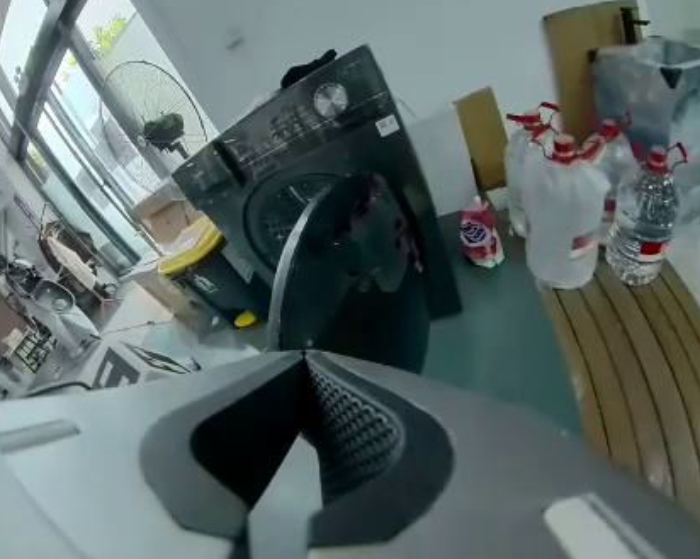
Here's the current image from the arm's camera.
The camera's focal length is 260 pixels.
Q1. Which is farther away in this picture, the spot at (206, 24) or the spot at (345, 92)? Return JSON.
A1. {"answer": "spot at (206, 24)"}

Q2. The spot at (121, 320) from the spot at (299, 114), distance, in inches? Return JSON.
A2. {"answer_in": 115.7}

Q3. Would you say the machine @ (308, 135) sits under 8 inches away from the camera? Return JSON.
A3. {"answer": false}

